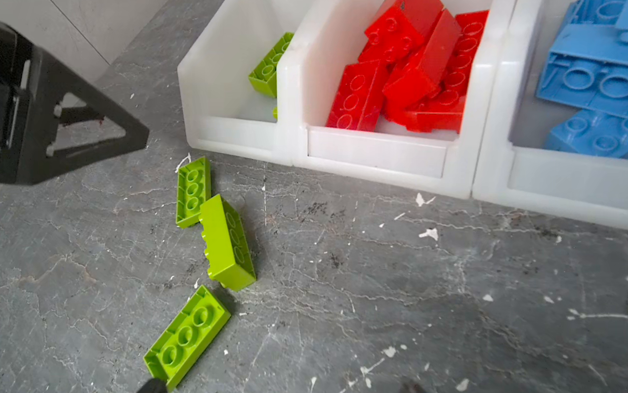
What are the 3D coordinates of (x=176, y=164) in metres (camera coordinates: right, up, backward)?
(-0.152, 0.032, -0.349)

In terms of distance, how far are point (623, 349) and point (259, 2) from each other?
36.8cm

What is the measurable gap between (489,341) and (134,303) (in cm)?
26.2

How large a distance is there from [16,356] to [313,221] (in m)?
0.312

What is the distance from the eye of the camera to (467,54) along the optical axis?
247 mm

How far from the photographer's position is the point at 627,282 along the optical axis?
0.577 ft

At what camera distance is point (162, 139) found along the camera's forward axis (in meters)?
0.382

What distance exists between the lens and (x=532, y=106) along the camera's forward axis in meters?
0.237

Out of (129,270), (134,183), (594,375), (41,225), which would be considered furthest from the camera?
(41,225)

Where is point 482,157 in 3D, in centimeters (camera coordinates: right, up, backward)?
(8.6, 1.8, -18.1)

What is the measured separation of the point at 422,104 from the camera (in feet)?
0.785

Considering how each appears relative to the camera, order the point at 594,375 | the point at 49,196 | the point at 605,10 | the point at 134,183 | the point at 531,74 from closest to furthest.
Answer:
the point at 594,375 → the point at 605,10 → the point at 531,74 → the point at 134,183 → the point at 49,196

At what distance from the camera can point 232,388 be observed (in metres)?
0.209

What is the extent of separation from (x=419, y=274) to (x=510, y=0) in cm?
14.7

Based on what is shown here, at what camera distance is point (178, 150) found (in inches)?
14.19

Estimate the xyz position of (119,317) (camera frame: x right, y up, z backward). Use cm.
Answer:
(-16.8, -9.8, -26.9)

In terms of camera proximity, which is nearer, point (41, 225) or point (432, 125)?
point (432, 125)

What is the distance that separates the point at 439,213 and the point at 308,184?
0.330 feet

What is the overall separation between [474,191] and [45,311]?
1.271 feet

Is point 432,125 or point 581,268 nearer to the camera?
point 581,268

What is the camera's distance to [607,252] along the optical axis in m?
0.185

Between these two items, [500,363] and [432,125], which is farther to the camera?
[432,125]

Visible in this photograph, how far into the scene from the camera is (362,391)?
186 millimetres
